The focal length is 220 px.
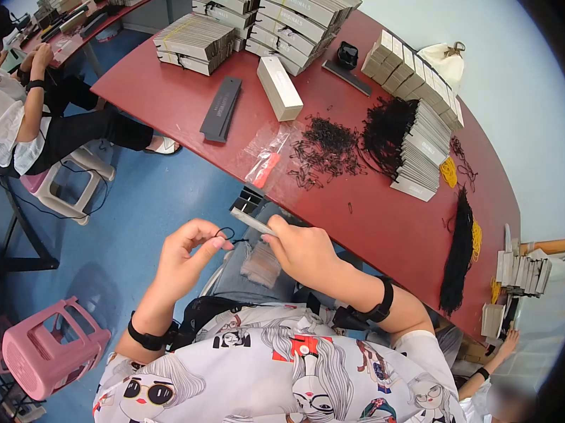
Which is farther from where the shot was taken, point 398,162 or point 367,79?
point 367,79

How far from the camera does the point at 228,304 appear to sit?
0.474 m

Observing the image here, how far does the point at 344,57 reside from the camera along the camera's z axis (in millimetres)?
429

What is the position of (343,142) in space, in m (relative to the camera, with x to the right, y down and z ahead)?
(0.114, -0.126, 0.376)

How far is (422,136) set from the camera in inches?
15.16

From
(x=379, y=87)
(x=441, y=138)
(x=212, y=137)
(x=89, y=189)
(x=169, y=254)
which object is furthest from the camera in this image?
(x=89, y=189)

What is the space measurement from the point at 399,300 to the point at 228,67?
52.1cm

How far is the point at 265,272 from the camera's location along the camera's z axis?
0.481 m

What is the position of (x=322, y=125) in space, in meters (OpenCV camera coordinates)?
(0.074, -0.155, 0.370)

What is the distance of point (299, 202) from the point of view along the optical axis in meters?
0.329

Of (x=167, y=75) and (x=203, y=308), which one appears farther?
(x=203, y=308)

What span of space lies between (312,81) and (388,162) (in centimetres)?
22.8

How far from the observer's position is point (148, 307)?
22.8 cm

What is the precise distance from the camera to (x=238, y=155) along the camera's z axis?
0.319m

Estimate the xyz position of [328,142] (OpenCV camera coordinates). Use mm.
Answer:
(83, -122, 367)

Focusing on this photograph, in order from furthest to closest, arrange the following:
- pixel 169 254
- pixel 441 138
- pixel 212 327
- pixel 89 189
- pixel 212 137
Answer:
pixel 89 189, pixel 441 138, pixel 212 327, pixel 212 137, pixel 169 254

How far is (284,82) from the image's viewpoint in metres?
0.318

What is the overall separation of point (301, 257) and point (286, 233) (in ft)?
0.121

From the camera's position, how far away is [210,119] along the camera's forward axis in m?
0.293

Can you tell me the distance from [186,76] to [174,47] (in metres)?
0.068

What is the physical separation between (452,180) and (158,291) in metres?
0.715

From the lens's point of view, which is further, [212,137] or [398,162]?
[398,162]

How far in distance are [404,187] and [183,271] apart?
0.413 m
